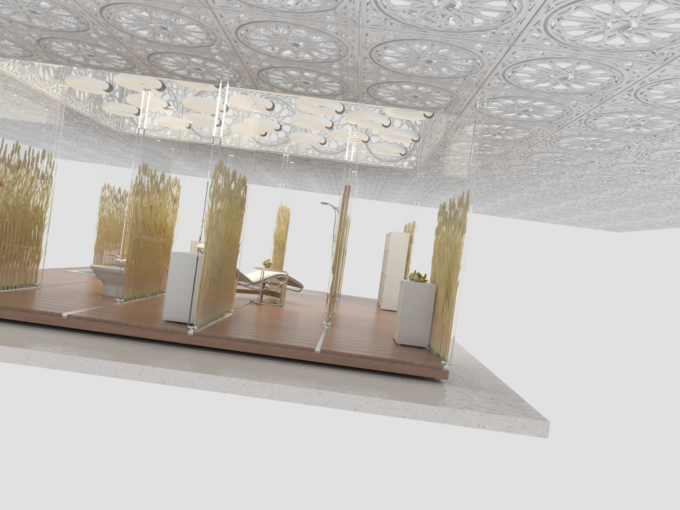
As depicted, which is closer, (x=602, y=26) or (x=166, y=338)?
(x=602, y=26)

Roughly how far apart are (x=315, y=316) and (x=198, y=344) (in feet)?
9.77

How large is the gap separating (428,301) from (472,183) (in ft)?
5.10

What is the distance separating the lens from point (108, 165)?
1201cm

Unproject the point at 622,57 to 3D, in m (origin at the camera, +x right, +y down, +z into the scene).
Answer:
(2.25, -1.58, 4.72)

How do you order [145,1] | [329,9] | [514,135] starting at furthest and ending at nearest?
[514,135], [145,1], [329,9]

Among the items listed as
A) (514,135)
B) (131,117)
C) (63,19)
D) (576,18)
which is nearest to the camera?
(576,18)

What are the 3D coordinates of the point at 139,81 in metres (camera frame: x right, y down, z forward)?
(-2.88, -2.50, 8.53)

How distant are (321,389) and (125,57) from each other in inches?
172

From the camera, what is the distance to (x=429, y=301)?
21.9 ft

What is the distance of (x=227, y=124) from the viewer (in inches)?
235

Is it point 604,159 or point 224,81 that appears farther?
point 604,159

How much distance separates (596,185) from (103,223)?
31.7ft

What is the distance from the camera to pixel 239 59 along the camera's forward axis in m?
6.11

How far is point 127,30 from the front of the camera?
5.70 m

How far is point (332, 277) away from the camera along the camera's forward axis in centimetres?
765

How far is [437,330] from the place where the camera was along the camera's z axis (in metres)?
6.26

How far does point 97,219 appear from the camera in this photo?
1198 centimetres

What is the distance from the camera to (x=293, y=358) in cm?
593

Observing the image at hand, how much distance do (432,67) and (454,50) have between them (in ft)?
1.73

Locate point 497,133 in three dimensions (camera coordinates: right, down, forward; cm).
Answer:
(209, -161, 783)

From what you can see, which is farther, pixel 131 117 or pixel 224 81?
pixel 131 117

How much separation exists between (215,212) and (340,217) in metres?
2.37
